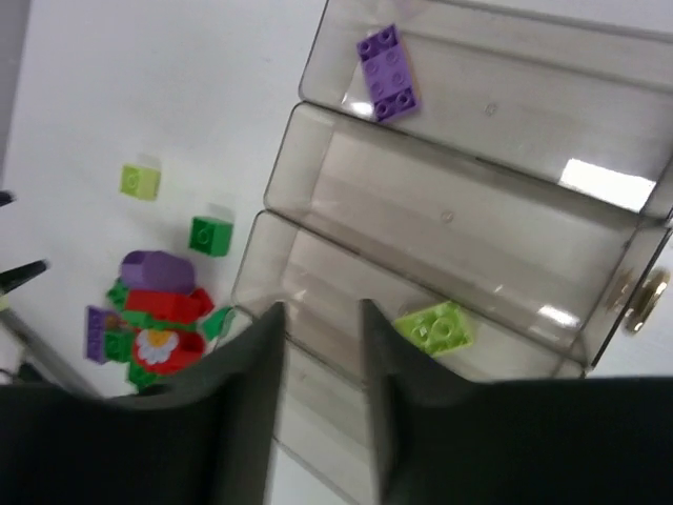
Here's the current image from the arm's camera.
Is the green brick seen at 118,339 left of the robot's gripper in this frame? (yes/no) -> yes
Is the purple round lego seen at 153,270 to the left of the tool center point of the end effector? (yes/no) -> yes
To head to the lime-green studded brick seen at 139,179, should the green brick seen at 118,339 move down or up in the image? -> up
Without touching the camera, which way should the lime-green studded brick seen at 139,179 be moved sideways so that it's centred horizontally in the frame? -> right
